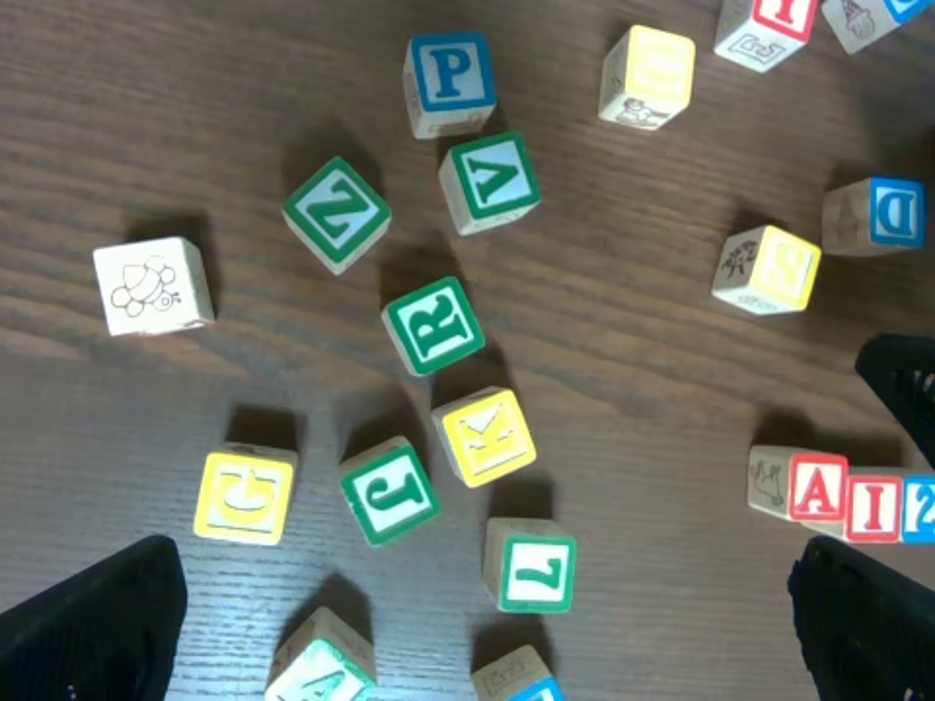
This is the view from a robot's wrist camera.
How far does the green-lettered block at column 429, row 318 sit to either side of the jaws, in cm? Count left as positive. +2
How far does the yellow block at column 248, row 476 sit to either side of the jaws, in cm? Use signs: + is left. +8
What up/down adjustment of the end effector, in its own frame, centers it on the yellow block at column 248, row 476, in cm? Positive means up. -7
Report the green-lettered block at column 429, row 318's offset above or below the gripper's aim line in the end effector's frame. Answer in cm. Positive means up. -2
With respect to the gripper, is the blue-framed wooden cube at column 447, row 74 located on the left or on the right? left
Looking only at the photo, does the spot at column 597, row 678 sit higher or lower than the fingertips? lower
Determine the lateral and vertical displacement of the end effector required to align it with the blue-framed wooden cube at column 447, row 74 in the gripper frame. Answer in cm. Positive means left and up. (+1, +6)
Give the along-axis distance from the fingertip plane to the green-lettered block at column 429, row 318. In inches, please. 6
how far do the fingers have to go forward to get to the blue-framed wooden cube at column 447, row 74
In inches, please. 8
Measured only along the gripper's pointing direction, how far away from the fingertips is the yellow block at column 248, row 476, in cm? 11
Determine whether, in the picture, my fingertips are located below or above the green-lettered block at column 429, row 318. below
